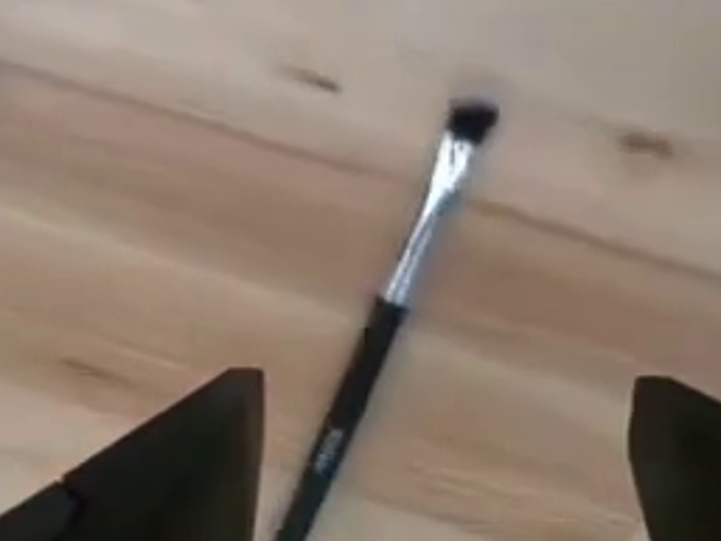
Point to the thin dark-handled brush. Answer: [371, 346]
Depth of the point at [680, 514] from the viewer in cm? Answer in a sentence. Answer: The point at [680, 514] appears at a camera distance of 9 centimetres.
